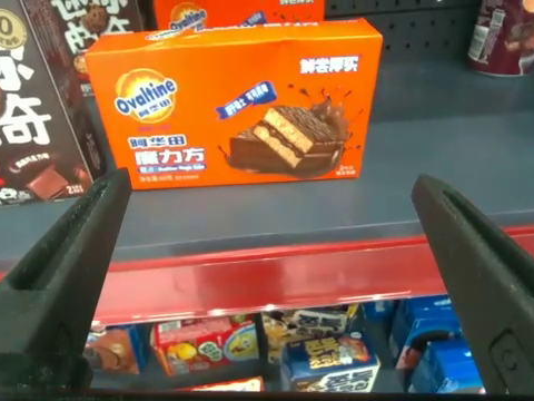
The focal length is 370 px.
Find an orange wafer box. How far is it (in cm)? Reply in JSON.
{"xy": [231, 100], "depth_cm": 22.8}
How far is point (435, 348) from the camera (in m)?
0.478
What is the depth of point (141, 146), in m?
0.247
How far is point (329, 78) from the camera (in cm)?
22.1
